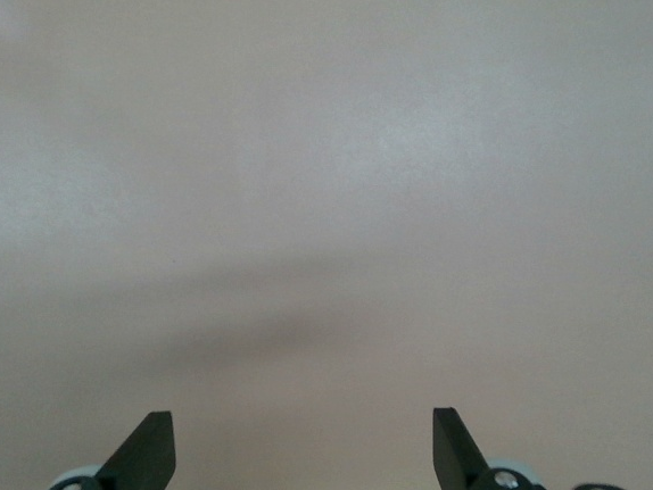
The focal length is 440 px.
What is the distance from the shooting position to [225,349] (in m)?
0.639

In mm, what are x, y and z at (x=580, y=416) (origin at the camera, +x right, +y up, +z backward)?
(374, -253, -628)

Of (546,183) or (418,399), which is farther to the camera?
(418,399)

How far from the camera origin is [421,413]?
25.09 inches

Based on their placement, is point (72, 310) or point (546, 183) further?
point (72, 310)

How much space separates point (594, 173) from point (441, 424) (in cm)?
57.3

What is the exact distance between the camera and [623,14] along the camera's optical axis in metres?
0.562

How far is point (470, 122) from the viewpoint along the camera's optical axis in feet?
1.921

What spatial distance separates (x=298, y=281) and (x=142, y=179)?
10.15 inches

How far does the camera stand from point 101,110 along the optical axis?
0.604 metres

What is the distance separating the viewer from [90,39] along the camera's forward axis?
593 millimetres

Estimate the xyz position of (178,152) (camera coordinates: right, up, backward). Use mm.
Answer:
(-203, 126, -607)

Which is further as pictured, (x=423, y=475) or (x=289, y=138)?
(x=423, y=475)

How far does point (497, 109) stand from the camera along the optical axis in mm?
583

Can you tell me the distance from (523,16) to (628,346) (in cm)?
47.8

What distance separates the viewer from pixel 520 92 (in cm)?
57.9

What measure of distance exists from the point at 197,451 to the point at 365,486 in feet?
0.855

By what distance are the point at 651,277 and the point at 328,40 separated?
55.1 centimetres

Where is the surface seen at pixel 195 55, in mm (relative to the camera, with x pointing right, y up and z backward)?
(-174, 252, -590)

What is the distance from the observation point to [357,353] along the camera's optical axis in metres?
0.630

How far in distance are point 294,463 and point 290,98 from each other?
53.0 centimetres
